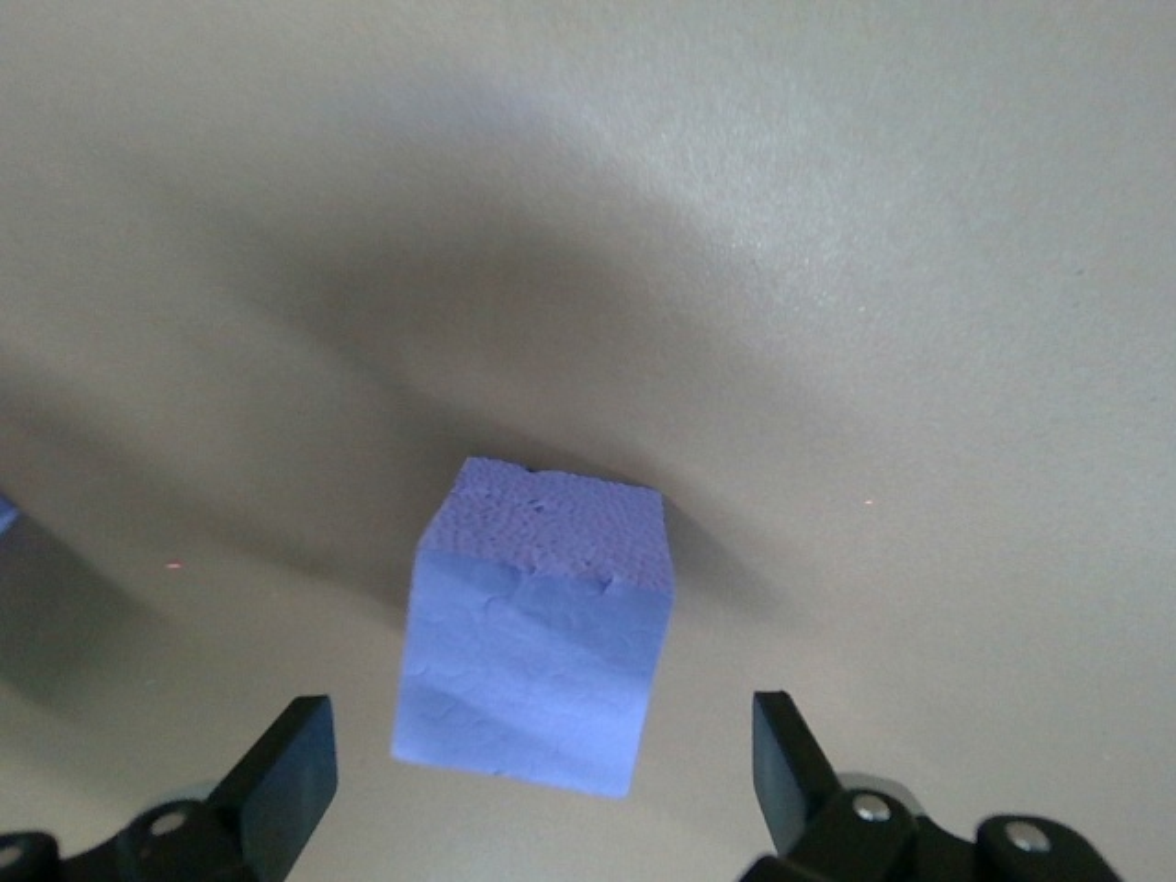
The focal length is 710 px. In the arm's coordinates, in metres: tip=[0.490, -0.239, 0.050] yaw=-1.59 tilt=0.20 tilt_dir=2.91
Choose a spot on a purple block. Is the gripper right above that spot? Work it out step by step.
Purple block: pixel (537, 627)
Spot straight below the gripper: (545, 702)
Offset right in the image: about -0.001 m
Offset up in the image: about 0.022 m
Image right, in the arm's axes = (cos(yaw), sin(yaw)) = (cos(-1.59), sin(-1.59)) = (-0.019, -1.000)
Image up, in the arm's axes = (-sin(yaw), cos(yaw)) = (1.000, -0.019)
Move = offset right * image right + offset up * image up = -0.001 * (-0.019, -1.000) + 0.022 * (1.000, -0.019) = (0.022, 0.001) m
Target = tip + move = (0.490, -0.239) + (0.022, 0.001) = (0.512, -0.238) m
Distance to move = sqrt(0.022^2 + 0.001^2) = 0.022 m
Lined up (within 0.02 m)? 0.022 >= 0.02, so no
